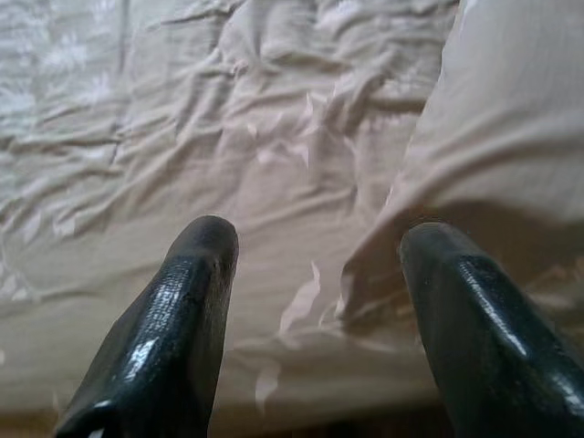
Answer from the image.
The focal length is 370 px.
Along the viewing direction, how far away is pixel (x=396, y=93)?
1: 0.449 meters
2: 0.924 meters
1
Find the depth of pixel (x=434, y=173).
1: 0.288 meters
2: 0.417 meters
1
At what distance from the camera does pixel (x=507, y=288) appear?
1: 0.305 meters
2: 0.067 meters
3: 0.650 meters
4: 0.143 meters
2
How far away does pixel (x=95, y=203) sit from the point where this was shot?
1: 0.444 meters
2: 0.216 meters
1
